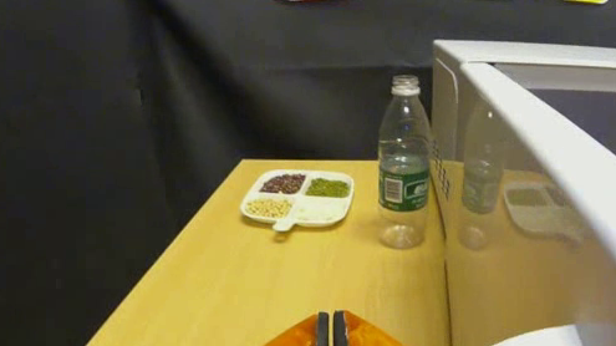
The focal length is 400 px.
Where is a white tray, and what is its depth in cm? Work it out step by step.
Position in the image: (314, 212)
Endpoints: (243, 200), (351, 200)
Size in the image = 351 - 243 = 108 px
Real size: about 16.3 cm
Depth = focal length * real size / size in the image = 400 * 16.3 / 108 = 60.4 cm
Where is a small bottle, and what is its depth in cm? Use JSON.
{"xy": [402, 131], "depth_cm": 44.4}
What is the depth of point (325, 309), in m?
0.369
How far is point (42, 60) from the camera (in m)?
0.569
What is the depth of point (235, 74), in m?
0.786
